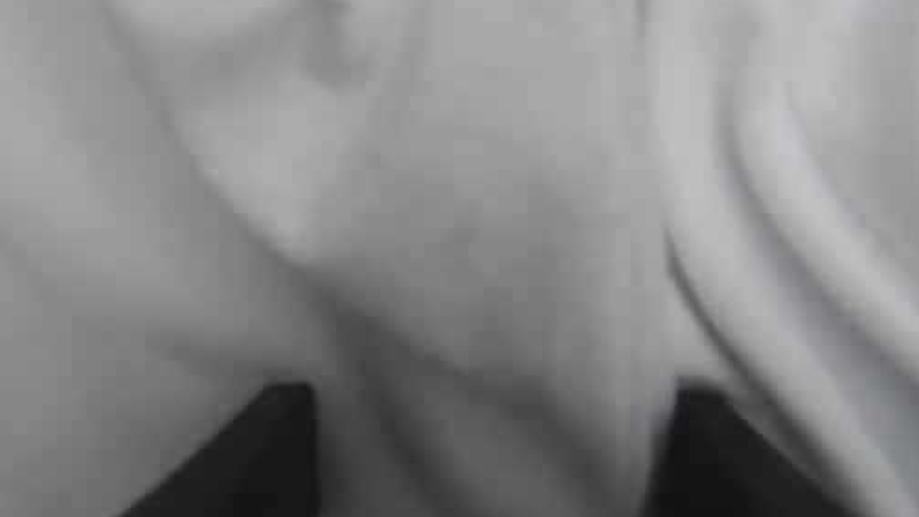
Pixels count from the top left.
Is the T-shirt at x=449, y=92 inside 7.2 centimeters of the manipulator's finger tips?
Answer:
Yes.
